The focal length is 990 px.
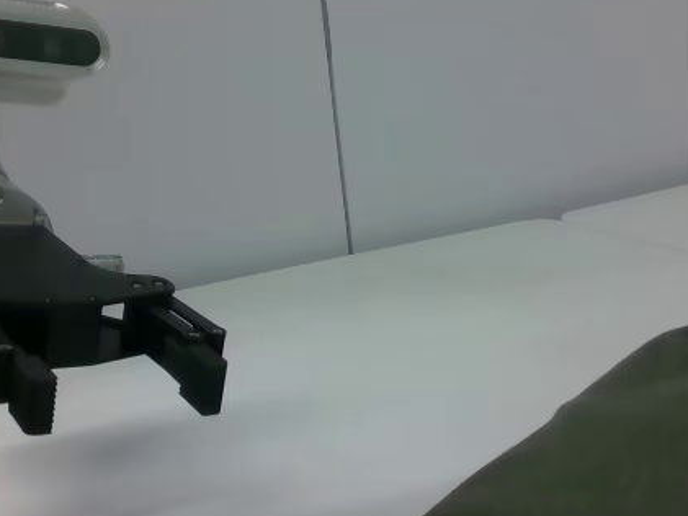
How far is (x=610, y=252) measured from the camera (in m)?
0.847

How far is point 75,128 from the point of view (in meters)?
0.862

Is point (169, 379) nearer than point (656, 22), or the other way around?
point (169, 379)

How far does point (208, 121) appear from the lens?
900 mm

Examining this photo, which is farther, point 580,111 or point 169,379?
point 580,111

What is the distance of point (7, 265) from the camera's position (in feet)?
1.301

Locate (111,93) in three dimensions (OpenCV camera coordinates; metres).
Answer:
(-0.205, -0.145, 0.866)

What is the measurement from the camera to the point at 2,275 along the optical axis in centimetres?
38.8

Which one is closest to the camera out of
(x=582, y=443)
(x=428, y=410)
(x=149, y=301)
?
(x=149, y=301)

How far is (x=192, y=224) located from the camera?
91.3 cm

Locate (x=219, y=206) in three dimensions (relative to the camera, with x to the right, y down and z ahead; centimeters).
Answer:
(-11.6, -4.8, 91.9)

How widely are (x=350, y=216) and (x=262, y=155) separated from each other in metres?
0.108

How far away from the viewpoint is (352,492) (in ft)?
1.553

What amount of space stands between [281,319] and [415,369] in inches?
6.67

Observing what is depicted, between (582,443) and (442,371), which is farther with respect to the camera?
(442,371)

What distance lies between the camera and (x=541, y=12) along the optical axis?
3.265 ft

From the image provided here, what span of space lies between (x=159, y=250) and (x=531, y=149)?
39.3 centimetres

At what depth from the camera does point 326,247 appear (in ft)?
3.155

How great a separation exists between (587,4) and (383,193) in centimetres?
28.4

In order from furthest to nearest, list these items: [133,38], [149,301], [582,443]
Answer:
[133,38] > [582,443] > [149,301]

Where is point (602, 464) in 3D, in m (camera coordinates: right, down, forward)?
(0.116, 0.093, 0.459)

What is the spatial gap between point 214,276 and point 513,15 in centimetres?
39.0

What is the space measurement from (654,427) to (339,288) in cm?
39.0
